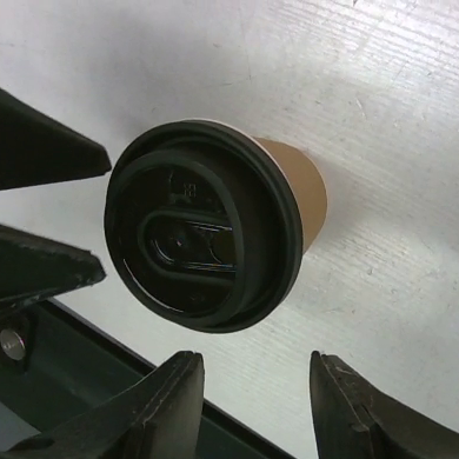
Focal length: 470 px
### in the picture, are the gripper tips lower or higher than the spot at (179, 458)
In the picture, the gripper tips appear higher than the spot at (179, 458).

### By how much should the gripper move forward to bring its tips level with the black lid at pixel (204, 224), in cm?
Close to 4.7 centimeters.

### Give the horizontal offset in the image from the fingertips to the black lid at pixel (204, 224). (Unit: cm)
Roughly 1.7 centimeters left.

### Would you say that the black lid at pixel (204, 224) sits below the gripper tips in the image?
No.

